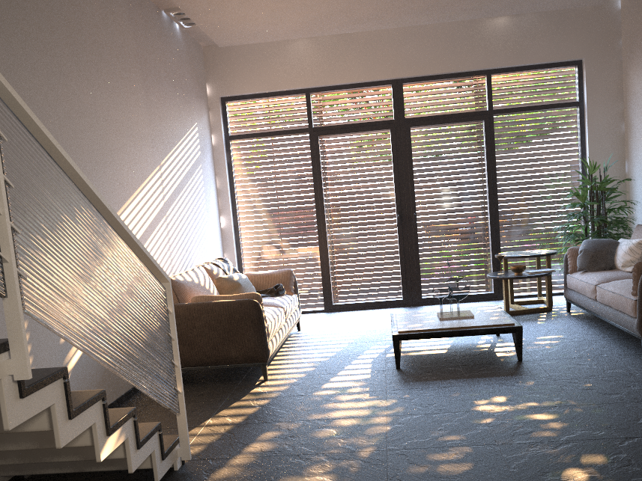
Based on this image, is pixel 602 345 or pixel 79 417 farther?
pixel 602 345

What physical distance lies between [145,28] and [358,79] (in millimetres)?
2902

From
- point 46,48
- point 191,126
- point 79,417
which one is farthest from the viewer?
point 191,126

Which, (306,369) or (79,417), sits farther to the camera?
(306,369)

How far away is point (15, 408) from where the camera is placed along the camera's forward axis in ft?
6.96

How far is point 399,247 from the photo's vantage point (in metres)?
8.64

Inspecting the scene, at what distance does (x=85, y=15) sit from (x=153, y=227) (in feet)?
6.19

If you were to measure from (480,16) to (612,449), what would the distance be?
19.2ft

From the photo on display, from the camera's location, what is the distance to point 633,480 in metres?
2.95

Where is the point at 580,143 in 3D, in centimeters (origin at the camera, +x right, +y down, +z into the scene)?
(325, -121, 839)

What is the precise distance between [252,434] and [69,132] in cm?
245

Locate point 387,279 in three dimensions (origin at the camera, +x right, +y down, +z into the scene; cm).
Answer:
(88, 52, 876)

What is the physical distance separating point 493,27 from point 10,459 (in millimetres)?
7300

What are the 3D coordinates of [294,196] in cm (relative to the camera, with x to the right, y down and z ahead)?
(-35, -58, 882)

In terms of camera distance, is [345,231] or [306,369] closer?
[306,369]

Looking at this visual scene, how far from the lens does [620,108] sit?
26.9ft

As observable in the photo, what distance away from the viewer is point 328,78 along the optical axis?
8.53 m

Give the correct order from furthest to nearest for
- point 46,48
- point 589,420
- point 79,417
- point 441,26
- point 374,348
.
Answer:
1. point 441,26
2. point 374,348
3. point 46,48
4. point 589,420
5. point 79,417

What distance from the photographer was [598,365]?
16.3ft

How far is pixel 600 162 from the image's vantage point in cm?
826

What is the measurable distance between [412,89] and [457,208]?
1620 millimetres

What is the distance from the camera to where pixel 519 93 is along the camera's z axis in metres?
8.48

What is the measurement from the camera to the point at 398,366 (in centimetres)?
539
